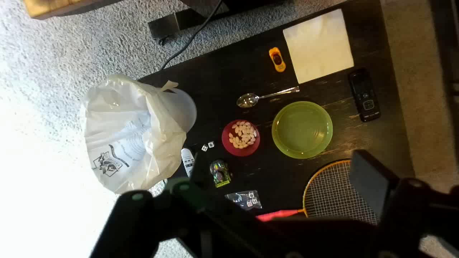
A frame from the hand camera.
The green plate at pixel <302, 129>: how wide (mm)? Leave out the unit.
187

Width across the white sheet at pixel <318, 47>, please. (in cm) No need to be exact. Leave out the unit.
17

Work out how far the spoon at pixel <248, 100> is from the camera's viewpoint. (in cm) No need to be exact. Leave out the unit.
83

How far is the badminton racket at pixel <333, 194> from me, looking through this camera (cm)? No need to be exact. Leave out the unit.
85

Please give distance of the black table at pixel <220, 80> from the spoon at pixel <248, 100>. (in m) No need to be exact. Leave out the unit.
0.11

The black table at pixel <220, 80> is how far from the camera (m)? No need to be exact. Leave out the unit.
0.83

